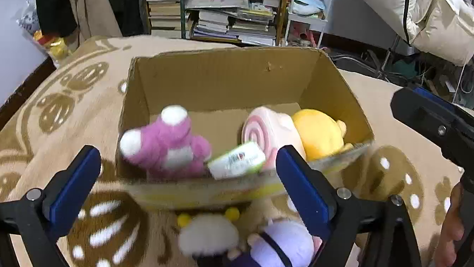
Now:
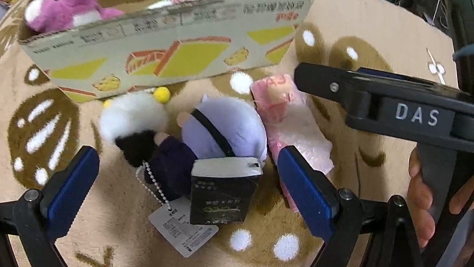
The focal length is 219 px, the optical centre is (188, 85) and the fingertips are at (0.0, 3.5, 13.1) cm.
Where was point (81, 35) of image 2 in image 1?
[189, 186]
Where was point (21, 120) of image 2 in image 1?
[82, 211]
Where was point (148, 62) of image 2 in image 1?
[231, 195]
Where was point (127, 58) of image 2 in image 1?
[216, 193]
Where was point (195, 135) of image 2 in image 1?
[265, 255]
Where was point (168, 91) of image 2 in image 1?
[238, 211]
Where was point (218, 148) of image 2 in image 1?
[281, 264]
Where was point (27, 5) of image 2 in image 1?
[121, 132]
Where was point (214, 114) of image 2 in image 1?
[281, 238]
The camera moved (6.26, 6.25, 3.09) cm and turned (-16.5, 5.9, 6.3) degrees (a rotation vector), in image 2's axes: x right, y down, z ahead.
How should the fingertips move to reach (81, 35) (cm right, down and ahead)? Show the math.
Match in image 1: (189, 186)
Lens distortion: too large to triangulate
Depth ≈ 13.4 cm
Right of the camera ≈ -7.3 cm
Down from the camera ≈ -3.4 cm
From the fingertips = (right, down, depth) − fingertips = (-7.3, -3.4, 13.4) − (0.0, 3.5, 13.1) = (-7.3, -6.9, 0.3) cm
Is that point where the fingertips would close? no
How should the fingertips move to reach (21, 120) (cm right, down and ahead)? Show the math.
Match in image 1: (82, 211)
Lens distortion: too large to triangulate
Depth ≈ 20.6 cm
Right of the camera ≈ -20.2 cm
Down from the camera ≈ 4.2 cm
From the fingertips = (right, down, depth) − fingertips = (-20.2, 4.2, 20.6) − (0.0, 3.5, 13.1) = (-20.2, 0.7, 7.5) cm
Is that point where the fingertips would close? no
